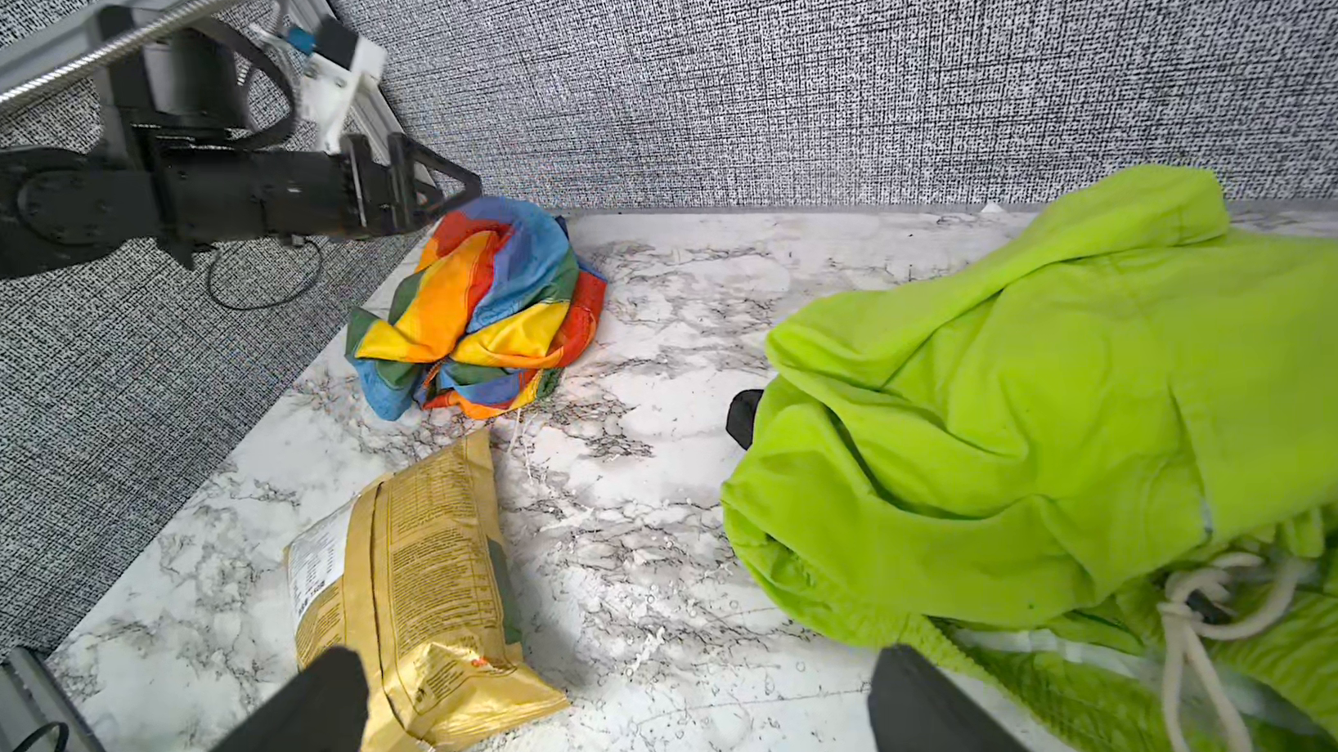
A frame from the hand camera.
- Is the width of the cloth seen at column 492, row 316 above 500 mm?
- no
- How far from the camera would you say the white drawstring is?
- 214 mm
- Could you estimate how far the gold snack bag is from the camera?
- 392 mm
